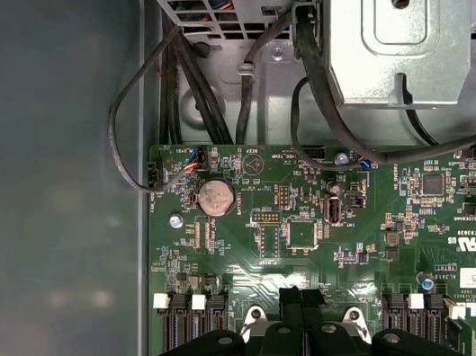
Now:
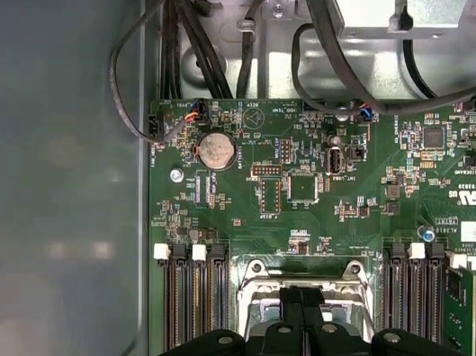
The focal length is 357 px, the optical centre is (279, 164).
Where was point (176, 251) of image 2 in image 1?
[176, 301]
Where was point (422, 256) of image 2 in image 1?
[421, 306]
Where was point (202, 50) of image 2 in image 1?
[202, 94]
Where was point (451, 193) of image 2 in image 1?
[450, 240]
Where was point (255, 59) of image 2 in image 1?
[254, 101]
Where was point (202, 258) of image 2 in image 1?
[202, 307]
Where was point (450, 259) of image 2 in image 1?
[449, 309]
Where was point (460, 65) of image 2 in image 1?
[459, 108]
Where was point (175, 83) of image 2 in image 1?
[175, 125]
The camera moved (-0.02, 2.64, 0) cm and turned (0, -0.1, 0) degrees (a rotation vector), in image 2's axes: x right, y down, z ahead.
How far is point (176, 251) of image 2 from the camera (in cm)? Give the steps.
Match in image 1: (176, 301)
Lens distortion: small
Corrected for the turn = (176, 301) rotated by (0, 0.1, 0) degrees = (177, 301)
Shift in y = 301 - 251 = 50 px
Pixels from centre = 301 - 164 = 137 px
Depth = (focal length * move down - pixels from centre * move ahead) / shift = (357 * 2.64 - 137 * 0) / 50 = (942.48 - 0) / 50 = 942.48 / 50 = 18.8 cm
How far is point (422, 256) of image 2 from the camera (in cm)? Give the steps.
Match in image 1: (421, 306)
Lens distortion: small
Corrected for the turn = (421, 306) rotated by (0, 0.1, 0) degrees = (422, 306)
Shift in y = 306 - 256 = 50 px
Pixels from centre = 306 - 164 = 142 px
Depth = (focal length * move down - pixels from centre * move ahead) / shift = (357 * 2.64 - 142 * 0) / 50 = (942.48 - 0) / 50 = 942.48 / 50 = 18.8 cm
